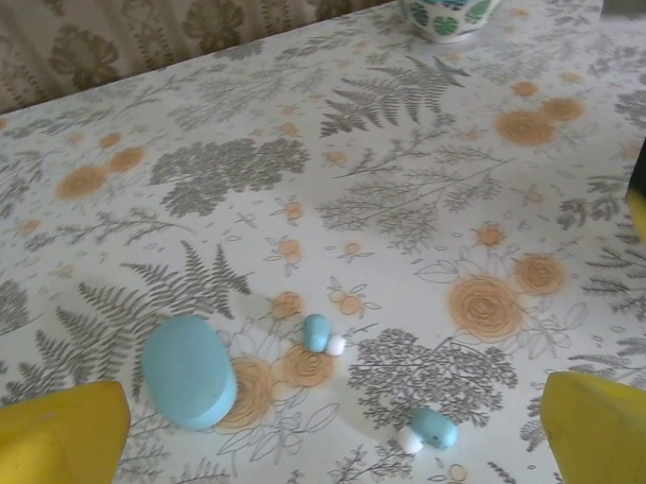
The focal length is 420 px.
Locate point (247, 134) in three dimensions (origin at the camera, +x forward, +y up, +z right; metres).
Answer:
(0.365, 0.095, -0.067)

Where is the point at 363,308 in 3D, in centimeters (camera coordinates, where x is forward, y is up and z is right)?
(24.6, -4.0, 2.4)

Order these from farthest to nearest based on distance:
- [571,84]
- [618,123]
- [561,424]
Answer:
[571,84] → [618,123] → [561,424]

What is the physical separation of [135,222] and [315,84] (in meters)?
0.21

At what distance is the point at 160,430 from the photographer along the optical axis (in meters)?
0.21

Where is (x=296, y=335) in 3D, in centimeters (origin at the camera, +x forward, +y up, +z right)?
(24.0, -5.5, -1.5)

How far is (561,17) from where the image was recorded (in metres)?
0.43

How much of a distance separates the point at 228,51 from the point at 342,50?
129 mm

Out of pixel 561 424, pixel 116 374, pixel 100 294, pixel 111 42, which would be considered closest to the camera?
pixel 561 424

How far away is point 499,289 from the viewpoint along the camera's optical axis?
0.24 meters

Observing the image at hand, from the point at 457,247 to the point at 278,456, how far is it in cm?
16.2

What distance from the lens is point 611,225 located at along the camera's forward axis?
26.4 centimetres

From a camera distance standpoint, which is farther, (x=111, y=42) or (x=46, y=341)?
(x=111, y=42)

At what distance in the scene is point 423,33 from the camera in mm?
430

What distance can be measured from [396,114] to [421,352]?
0.717 feet

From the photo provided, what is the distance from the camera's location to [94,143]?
14.95 inches

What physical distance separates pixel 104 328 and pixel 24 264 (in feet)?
0.32

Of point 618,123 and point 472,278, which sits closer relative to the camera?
point 472,278

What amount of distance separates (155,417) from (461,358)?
167mm

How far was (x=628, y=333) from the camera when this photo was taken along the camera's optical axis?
0.721 feet

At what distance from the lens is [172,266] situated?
281 millimetres

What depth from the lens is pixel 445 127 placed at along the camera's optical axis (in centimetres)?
34.2

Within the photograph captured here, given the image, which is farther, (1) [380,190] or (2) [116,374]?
(1) [380,190]
